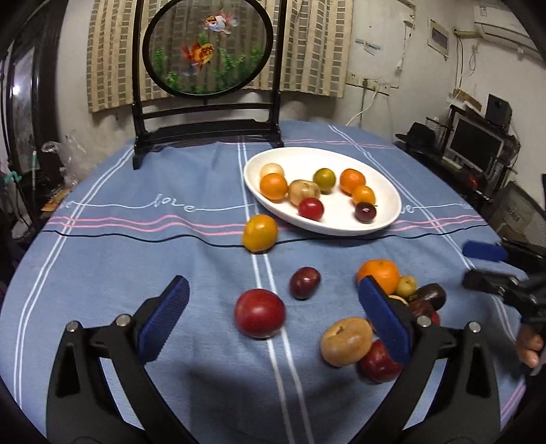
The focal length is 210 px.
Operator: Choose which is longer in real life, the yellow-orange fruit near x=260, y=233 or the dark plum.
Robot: the yellow-orange fruit
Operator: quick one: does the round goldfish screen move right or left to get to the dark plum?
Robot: right
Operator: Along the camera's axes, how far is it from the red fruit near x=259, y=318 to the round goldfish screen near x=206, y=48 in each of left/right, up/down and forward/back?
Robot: left: 5in, up: 18in, forward: 8in
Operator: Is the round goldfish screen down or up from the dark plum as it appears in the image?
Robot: up
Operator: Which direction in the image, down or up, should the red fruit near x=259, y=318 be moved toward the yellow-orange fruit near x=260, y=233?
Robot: up
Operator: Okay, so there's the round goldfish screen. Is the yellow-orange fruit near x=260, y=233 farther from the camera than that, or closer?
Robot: closer
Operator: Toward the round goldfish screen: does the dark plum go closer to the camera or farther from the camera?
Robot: farther
